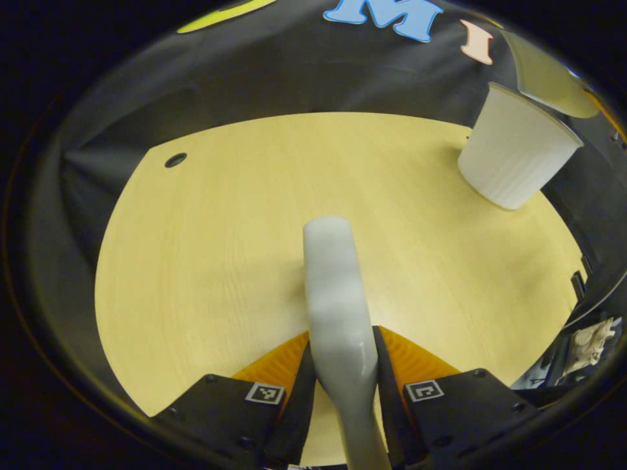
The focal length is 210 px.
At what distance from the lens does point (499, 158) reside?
26.5cm

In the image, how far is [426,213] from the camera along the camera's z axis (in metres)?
0.324

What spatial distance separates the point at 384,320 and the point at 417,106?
76.8 cm

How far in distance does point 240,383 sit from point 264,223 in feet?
0.860

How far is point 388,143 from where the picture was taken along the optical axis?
0.465m

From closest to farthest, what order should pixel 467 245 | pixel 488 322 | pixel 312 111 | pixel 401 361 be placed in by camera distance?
1. pixel 401 361
2. pixel 488 322
3. pixel 467 245
4. pixel 312 111

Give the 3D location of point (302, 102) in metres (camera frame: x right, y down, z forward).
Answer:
(-0.047, -0.433, 0.492)

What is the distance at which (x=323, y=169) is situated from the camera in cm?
38.7

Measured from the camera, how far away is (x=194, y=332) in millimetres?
207

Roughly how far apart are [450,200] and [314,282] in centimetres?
36.6

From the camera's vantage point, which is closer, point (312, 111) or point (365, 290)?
point (365, 290)

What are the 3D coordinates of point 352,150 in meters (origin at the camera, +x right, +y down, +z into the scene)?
(0.083, -0.219, 0.433)

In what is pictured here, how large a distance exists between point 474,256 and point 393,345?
274mm

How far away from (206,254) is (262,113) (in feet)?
1.572

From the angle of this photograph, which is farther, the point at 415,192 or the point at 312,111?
the point at 312,111

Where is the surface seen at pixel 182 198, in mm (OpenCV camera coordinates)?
(-255, -78, 341)

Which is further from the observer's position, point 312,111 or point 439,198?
point 312,111

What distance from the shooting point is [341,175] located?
0.376 meters

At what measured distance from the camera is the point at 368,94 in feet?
1.607

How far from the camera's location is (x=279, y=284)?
0.252 metres

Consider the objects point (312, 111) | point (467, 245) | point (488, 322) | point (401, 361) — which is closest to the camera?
point (401, 361)

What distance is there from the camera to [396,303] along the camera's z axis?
23.2 cm

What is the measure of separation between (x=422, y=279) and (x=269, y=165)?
1.174 ft
